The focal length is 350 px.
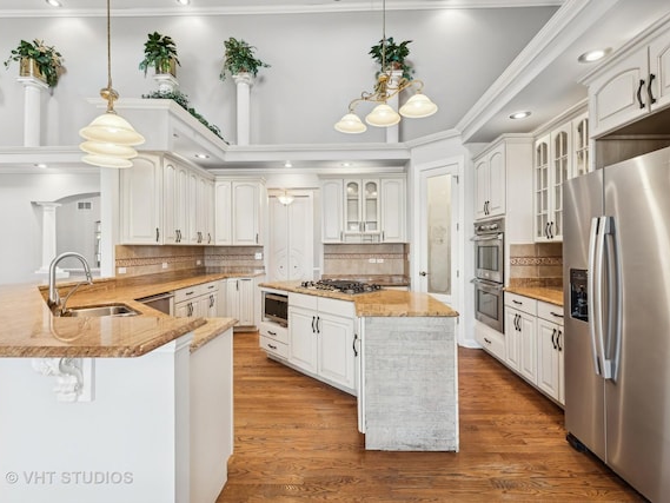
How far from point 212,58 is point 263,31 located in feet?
3.07

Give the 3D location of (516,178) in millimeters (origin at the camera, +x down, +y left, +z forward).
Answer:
(-748, -1861, 3588)

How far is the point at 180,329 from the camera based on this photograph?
1.20 meters

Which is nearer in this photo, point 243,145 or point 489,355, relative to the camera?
point 489,355

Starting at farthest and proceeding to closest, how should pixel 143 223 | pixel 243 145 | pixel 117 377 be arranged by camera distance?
pixel 243 145 → pixel 143 223 → pixel 117 377

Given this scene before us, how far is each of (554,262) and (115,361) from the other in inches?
153

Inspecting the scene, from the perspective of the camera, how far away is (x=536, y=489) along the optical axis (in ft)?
6.11

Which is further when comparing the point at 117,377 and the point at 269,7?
the point at 269,7

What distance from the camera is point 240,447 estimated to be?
227 centimetres

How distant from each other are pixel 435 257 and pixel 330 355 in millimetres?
2218

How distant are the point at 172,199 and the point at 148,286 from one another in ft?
3.77

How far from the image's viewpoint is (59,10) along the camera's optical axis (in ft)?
18.8

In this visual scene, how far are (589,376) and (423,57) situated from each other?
204 inches

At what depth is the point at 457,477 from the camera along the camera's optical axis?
77.3 inches

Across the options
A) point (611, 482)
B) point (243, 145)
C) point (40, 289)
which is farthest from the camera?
point (243, 145)

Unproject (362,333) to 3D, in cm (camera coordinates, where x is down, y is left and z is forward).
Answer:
(52, -17, 225)

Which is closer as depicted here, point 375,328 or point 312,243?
point 375,328

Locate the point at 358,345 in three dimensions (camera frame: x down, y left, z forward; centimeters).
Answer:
(67, -17, 251)

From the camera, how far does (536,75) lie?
2.57 m

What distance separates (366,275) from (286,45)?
394cm

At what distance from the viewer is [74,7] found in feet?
18.7

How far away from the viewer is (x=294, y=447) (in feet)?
7.46

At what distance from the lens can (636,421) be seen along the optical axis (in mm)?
1693
